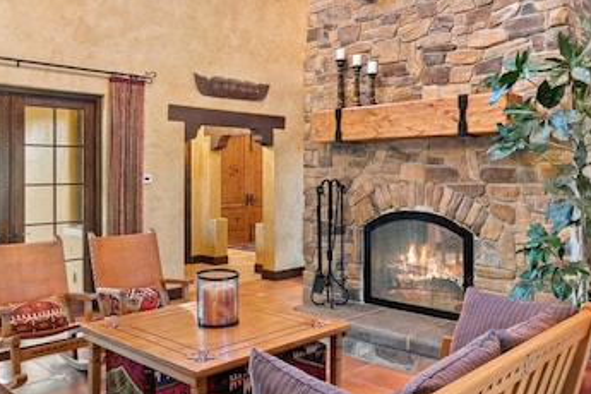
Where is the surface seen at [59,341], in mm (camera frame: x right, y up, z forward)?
(-1562, -951, 3872)

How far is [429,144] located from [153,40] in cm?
326

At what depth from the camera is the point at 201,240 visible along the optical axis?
976cm

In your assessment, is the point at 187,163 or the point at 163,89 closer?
the point at 163,89

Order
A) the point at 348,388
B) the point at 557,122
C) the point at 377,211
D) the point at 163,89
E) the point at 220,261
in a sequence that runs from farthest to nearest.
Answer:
the point at 220,261 → the point at 163,89 → the point at 377,211 → the point at 348,388 → the point at 557,122

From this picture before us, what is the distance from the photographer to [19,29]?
5178 millimetres

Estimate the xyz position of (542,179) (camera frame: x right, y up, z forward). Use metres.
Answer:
(1.71, 0.13, 4.00)

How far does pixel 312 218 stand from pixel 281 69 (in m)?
2.87

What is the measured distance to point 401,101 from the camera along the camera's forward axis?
4832 mm

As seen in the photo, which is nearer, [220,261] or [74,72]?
[74,72]

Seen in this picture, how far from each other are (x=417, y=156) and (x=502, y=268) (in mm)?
1131

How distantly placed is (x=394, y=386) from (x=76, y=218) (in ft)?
11.9

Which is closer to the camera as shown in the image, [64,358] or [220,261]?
[64,358]

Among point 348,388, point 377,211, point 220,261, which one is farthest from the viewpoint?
point 220,261

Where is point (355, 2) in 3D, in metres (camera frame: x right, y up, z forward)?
(0.55, 1.78, 5.20)

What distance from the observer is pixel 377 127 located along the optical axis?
15.4 feet

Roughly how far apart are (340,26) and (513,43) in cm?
174

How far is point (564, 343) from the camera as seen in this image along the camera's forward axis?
7.31 ft

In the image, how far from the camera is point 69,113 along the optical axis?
5.74 meters

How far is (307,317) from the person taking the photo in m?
3.44

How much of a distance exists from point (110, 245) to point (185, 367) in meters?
2.07

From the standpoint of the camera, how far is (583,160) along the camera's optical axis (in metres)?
3.19

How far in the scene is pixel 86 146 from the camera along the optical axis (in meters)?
5.82
